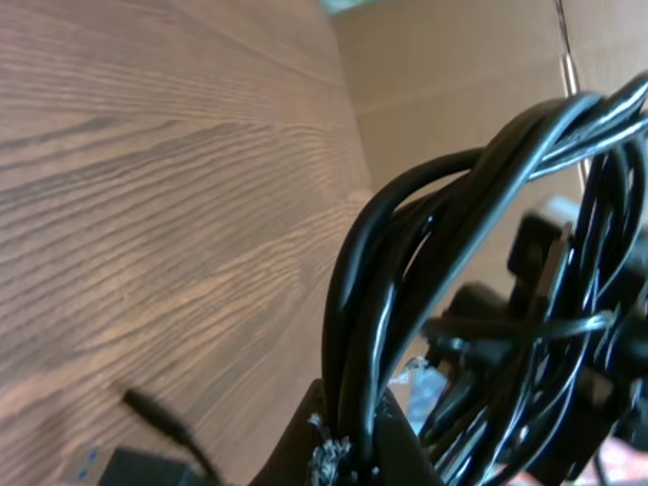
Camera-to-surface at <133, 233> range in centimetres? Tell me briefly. I'd estimate 29.5 cm.
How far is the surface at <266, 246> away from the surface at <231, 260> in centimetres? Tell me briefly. About 7.3 cm apart.
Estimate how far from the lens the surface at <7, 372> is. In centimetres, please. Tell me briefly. 20.7 cm from the camera.
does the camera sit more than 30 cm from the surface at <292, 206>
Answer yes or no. Yes.
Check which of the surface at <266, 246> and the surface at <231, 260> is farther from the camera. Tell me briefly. The surface at <266, 246>.
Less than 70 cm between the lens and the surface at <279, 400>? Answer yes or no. Yes.
